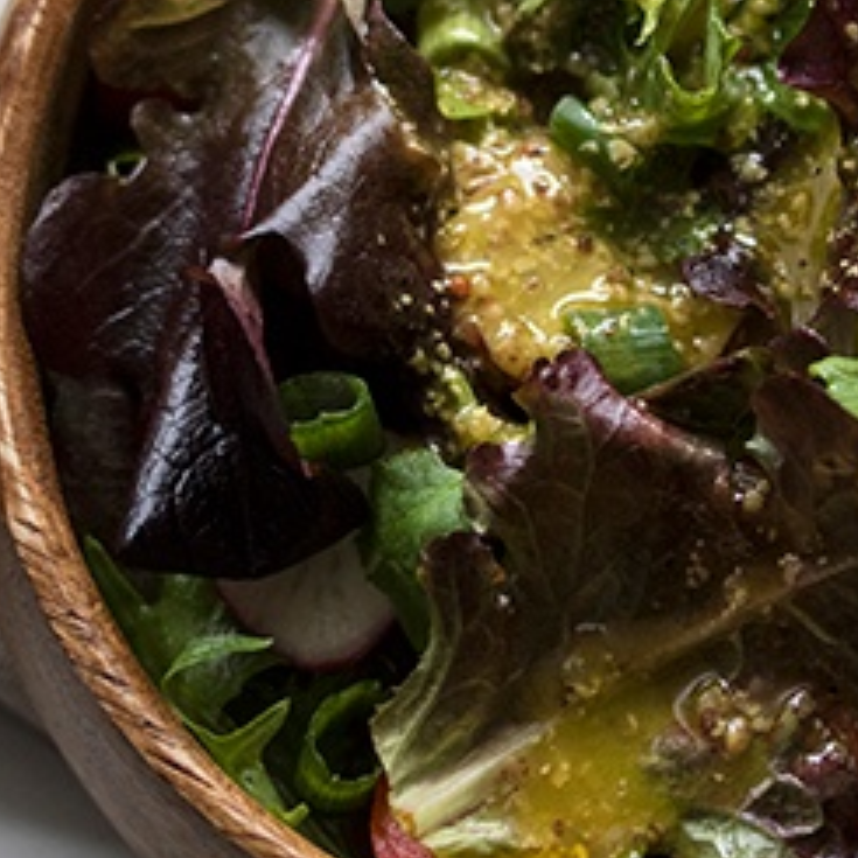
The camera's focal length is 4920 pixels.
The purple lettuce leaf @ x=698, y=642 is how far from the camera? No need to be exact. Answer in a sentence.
The camera sees the purple lettuce leaf @ x=698, y=642 at a depth of 0.53 m.
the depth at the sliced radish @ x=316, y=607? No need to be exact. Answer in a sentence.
The sliced radish @ x=316, y=607 is at a depth of 0.54 m.
